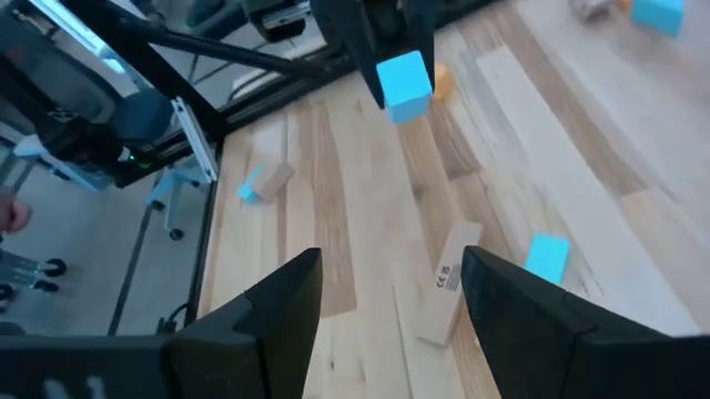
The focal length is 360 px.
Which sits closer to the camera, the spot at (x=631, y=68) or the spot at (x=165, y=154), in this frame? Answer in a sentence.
From the camera's viewpoint, the closer of the spot at (x=631, y=68) and the spot at (x=165, y=154) is the spot at (x=631, y=68).
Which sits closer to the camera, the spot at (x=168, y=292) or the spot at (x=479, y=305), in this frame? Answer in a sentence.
From the camera's viewpoint, the closer of the spot at (x=168, y=292) and the spot at (x=479, y=305) is the spot at (x=479, y=305).
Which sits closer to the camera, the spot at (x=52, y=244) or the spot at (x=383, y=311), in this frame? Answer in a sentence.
From the camera's viewpoint, the closer of the spot at (x=52, y=244) and the spot at (x=383, y=311) is the spot at (x=383, y=311).
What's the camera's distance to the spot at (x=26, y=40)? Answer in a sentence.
The camera is separated from the spot at (x=26, y=40) by 169.4 centimeters.
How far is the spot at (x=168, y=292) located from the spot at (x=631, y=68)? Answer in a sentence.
Between the spot at (x=168, y=292) and the spot at (x=631, y=68), the distance is 205.7 centimeters.
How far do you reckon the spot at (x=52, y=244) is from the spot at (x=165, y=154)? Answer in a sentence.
As the crow flies, the spot at (x=52, y=244) to the spot at (x=165, y=154) is 285.1 centimeters.
